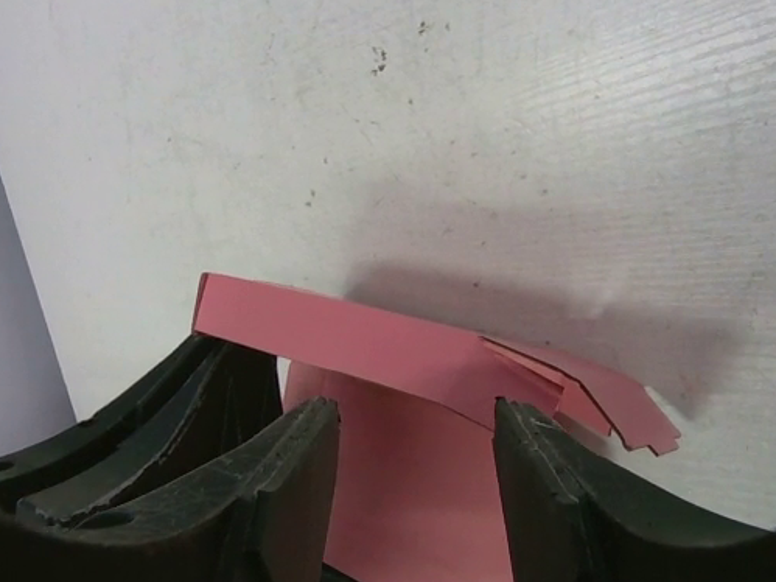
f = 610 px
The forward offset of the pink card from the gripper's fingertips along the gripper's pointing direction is 17 mm.
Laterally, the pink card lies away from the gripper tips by 2 mm right.
